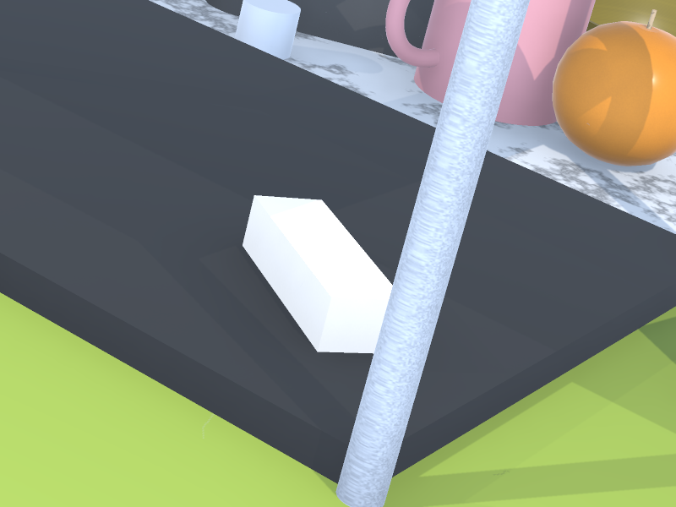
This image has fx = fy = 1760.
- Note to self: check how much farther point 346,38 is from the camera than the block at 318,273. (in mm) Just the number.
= 388
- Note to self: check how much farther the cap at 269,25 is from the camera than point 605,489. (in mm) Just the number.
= 338
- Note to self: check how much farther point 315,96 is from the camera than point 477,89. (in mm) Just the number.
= 375
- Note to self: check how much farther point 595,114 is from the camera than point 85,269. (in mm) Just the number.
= 259
